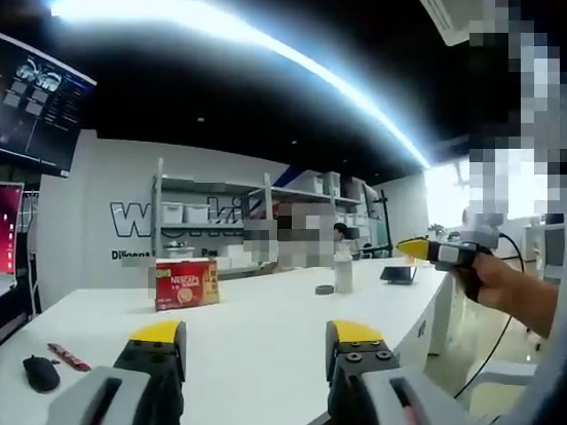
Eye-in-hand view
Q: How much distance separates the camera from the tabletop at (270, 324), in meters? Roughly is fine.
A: 0.52 m
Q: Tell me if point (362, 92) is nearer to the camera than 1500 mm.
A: no
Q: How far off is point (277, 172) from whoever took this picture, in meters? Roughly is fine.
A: 4.26 m
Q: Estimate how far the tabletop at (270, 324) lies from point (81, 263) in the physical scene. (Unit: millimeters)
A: 2699 mm
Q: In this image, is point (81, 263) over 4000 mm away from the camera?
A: no
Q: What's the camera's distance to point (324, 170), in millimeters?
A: 5025 mm
